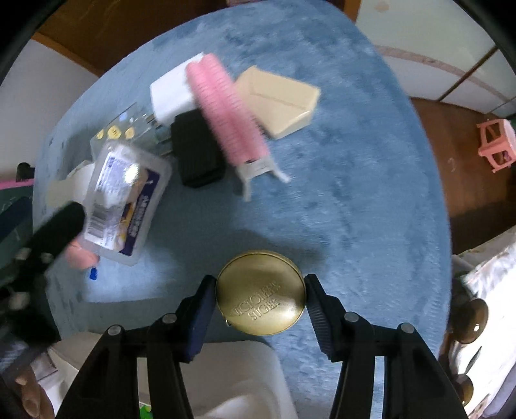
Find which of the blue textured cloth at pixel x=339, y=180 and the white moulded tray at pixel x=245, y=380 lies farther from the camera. The blue textured cloth
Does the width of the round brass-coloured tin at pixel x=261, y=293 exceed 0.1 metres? Nope
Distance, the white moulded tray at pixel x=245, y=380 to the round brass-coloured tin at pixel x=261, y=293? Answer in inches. Approx. 2.0 inches
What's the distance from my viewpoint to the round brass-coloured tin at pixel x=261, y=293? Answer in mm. Approx. 103 millimetres
